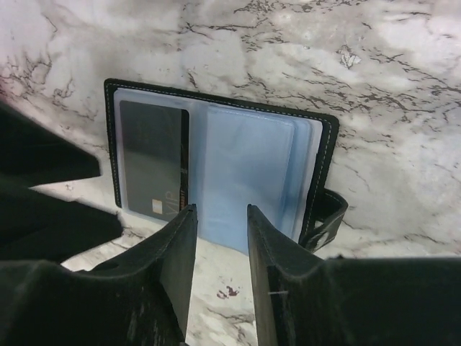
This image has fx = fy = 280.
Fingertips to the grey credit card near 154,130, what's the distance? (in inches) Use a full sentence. The distance from the fingertips to the grey credit card is 3.1 in.
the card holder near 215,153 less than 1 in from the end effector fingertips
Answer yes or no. no
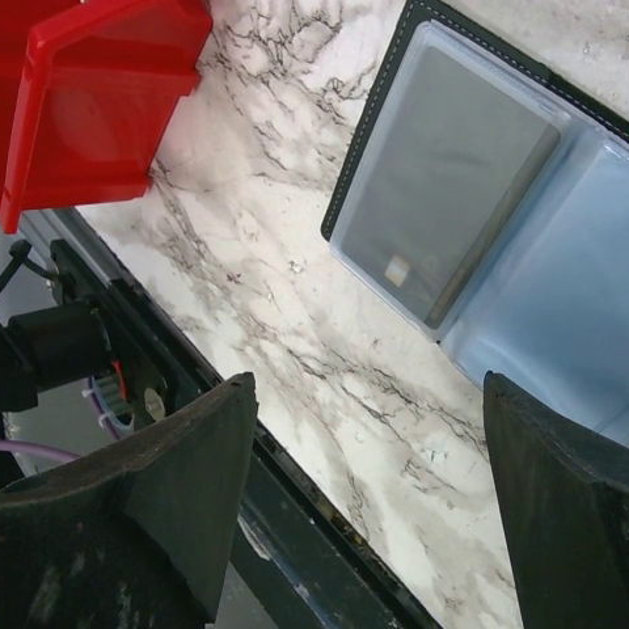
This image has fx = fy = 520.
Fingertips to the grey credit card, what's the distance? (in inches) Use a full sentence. The distance from the fingertips to the grey credit card is 3.3 in.
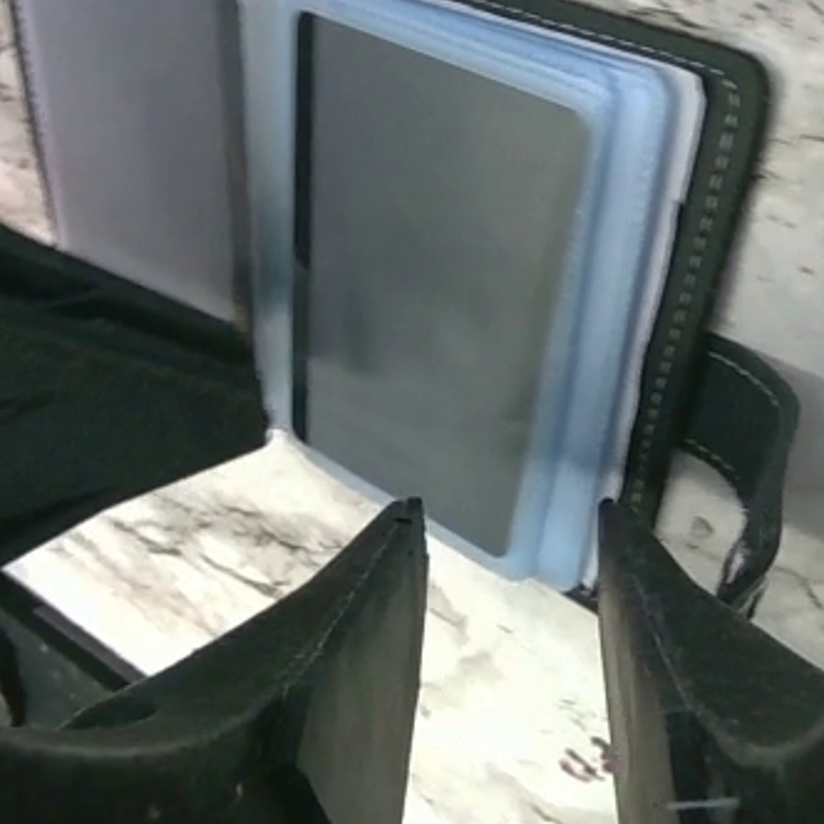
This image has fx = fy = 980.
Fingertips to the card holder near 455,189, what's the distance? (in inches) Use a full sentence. The distance from the fingertips to the card holder near 455,189 is 2.0 in.
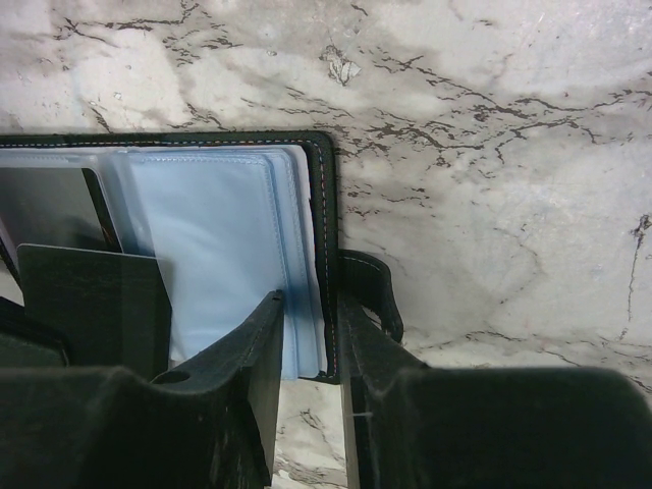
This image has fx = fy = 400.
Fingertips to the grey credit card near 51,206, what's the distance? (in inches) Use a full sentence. The distance from the fingertips to the grey credit card near 51,206 is 4.2 in.
